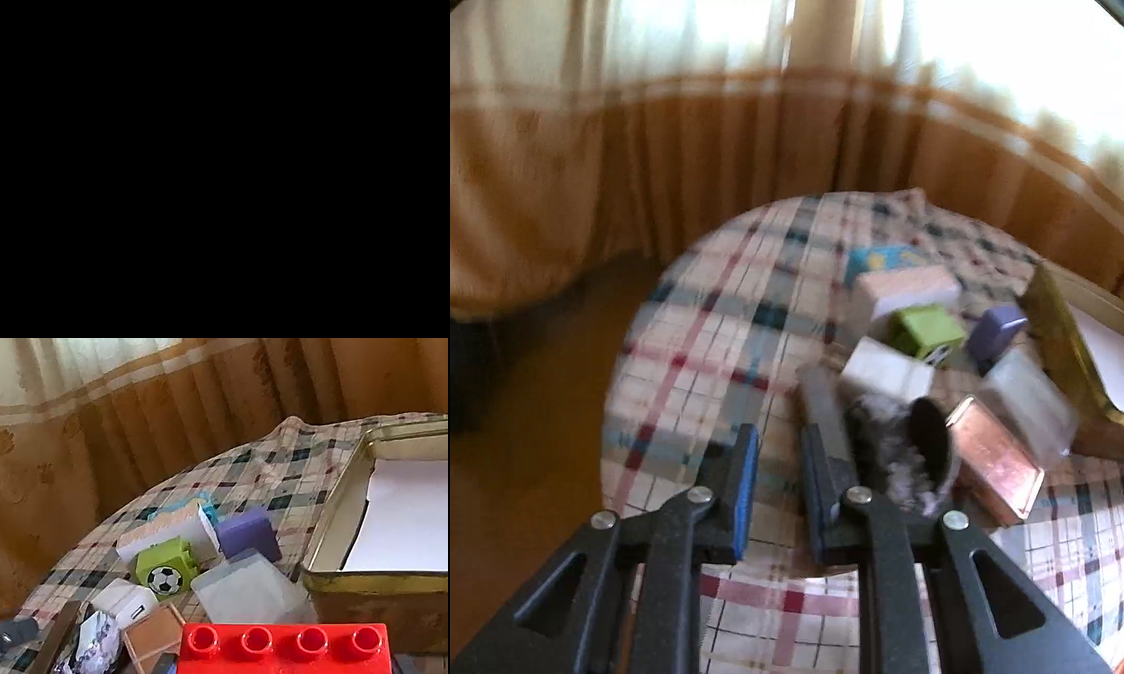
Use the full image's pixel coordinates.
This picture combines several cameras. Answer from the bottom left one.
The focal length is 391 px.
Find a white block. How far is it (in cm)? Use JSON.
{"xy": [126, 602], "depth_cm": 26.6}
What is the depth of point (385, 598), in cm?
17.1
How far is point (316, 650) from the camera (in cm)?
10.4
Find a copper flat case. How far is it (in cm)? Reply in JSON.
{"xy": [155, 637], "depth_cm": 23.3}
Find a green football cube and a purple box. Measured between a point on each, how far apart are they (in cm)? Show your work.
Green football cube: at (164, 567), depth ≈ 28.0 cm
Purple box: at (250, 533), depth ≈ 27.4 cm
Gap in the image plane ≈ 6.9 cm
Depth gap = 28.0 − 27.4 = 0.6 cm
Distance = √(gap in the image plane² + depth gap²) = √(6.9² + 0.6²) = 6.9 cm
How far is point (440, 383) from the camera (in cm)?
53.0
